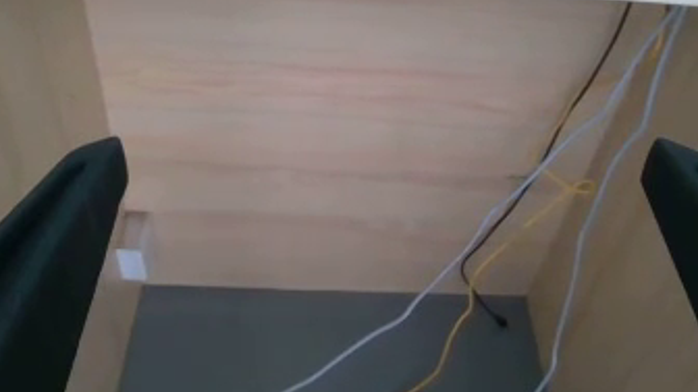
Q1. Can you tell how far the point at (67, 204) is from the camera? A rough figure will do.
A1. Somewhere near 11 cm.

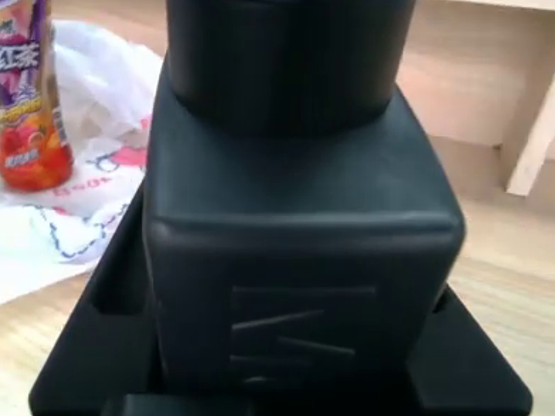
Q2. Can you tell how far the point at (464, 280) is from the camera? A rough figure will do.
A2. Somewhere near 35 cm.

